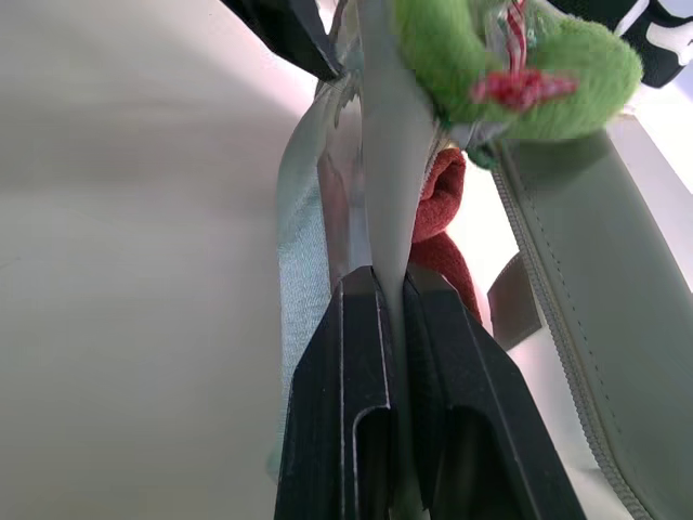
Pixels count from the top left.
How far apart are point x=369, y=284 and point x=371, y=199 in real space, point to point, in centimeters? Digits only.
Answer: 2.4
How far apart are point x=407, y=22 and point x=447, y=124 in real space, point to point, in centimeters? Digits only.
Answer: 2.7
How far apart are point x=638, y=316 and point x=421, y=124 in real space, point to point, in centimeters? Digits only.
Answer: 6.6
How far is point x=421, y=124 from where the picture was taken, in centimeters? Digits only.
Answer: 9.9
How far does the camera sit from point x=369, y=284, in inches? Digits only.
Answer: 3.0
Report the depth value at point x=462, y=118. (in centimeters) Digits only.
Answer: 10.3
